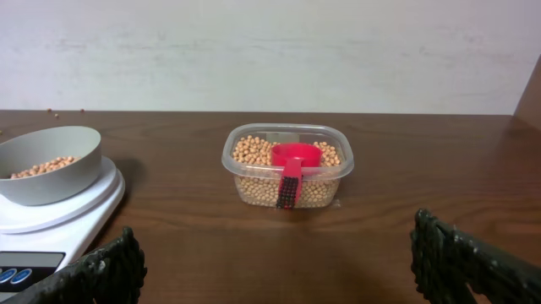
fingertip-to-red scoop seen at (296,151) lateral offset:
right 3.5 cm
the bowl seen at (35,148) horizontal side vs hand:
left
tool tip to the scale seen at (49,231):
30.5 cm
TCP to the bowl seen at (35,148) along tool axis:
24.4 cm
